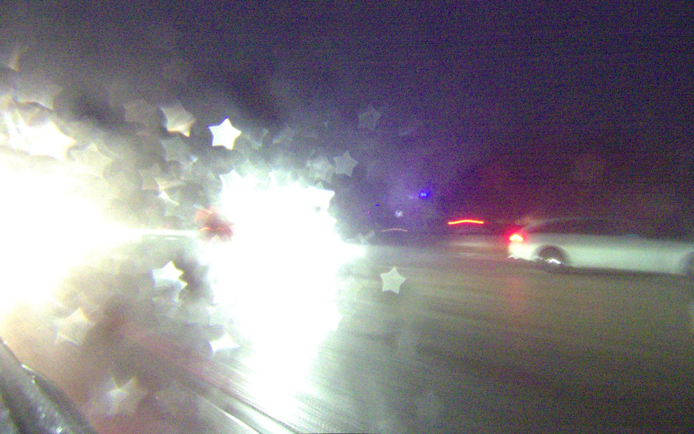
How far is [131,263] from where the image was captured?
45.1 feet

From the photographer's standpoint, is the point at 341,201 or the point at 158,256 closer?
the point at 158,256

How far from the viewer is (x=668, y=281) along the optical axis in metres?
7.79

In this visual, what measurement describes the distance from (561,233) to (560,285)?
2371 mm

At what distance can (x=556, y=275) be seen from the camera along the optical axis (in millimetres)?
9097

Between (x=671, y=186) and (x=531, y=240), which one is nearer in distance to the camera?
(x=531, y=240)

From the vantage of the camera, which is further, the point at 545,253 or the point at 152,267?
the point at 152,267

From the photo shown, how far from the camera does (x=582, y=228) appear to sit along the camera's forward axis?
928 centimetres

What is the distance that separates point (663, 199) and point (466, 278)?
143ft

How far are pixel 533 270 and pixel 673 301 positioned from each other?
140 inches

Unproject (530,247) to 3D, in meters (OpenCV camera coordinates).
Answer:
(5.13, 0.84, 9.79)

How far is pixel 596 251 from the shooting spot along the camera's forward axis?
885 centimetres

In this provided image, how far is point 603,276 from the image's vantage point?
872 cm

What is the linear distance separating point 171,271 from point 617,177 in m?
48.3

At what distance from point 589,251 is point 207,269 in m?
10.7

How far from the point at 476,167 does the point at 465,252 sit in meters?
51.6

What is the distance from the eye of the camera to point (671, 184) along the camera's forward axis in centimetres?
3834

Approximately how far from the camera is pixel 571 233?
9.37m

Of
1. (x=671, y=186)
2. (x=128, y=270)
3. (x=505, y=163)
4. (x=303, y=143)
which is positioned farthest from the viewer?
(x=505, y=163)

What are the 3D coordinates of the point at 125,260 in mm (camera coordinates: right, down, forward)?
(-9002, 1798, 14992)

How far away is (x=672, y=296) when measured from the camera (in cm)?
647

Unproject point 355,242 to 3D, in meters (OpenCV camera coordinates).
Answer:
(0.71, 1.33, 18.36)

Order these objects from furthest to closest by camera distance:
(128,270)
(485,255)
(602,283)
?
(128,270) > (485,255) > (602,283)
